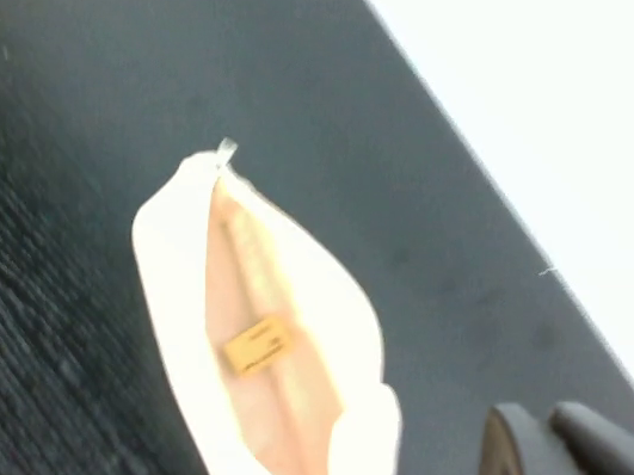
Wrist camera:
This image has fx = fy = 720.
The cream-yellow eraser is approximately 23 millimetres in width.
The longest visible dimension of the cream-yellow eraser is 39 millimetres.
In camera coordinates, the pencil case has a depth of 348 millimetres.
